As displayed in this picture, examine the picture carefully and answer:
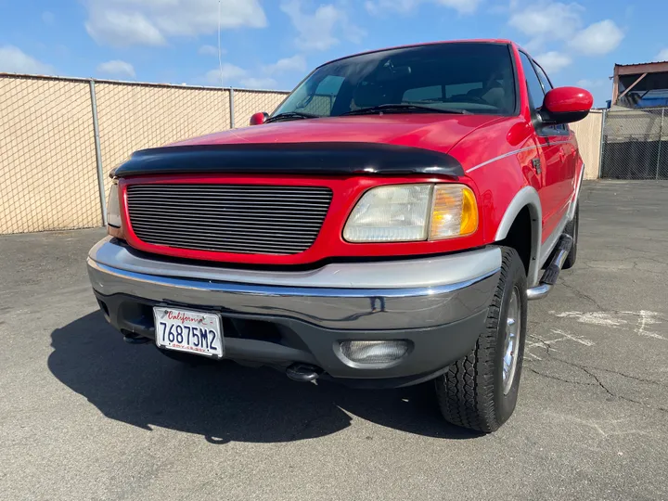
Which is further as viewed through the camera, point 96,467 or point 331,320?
point 96,467

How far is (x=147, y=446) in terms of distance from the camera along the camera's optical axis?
2.34m

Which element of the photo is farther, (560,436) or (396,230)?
(560,436)

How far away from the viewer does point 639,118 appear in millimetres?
17406

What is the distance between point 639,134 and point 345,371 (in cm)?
1918

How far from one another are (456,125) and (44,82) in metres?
7.74

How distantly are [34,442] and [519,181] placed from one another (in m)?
2.47

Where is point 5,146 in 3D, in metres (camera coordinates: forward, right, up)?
(7.80, -4.83, 1.53)

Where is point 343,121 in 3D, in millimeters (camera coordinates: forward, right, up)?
(2615, 48, 638)

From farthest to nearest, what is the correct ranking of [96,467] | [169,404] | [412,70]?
[412,70] → [169,404] → [96,467]

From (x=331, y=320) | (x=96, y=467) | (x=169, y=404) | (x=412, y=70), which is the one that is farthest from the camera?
(x=412, y=70)

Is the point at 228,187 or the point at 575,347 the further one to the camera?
the point at 575,347

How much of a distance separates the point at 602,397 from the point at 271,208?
1956 mm

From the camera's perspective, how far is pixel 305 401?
2.73 m

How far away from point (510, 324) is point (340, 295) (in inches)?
44.3

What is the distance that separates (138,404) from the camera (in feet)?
8.95

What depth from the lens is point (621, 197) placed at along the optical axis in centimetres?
1276

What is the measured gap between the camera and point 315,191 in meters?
1.89

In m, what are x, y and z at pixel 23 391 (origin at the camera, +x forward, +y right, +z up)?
(2.91, -1.70, -0.77)

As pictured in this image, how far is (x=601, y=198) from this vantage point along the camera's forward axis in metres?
12.7

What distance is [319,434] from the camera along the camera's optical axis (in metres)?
2.42

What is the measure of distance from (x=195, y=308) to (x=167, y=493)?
709mm

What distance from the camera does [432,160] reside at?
1852 mm
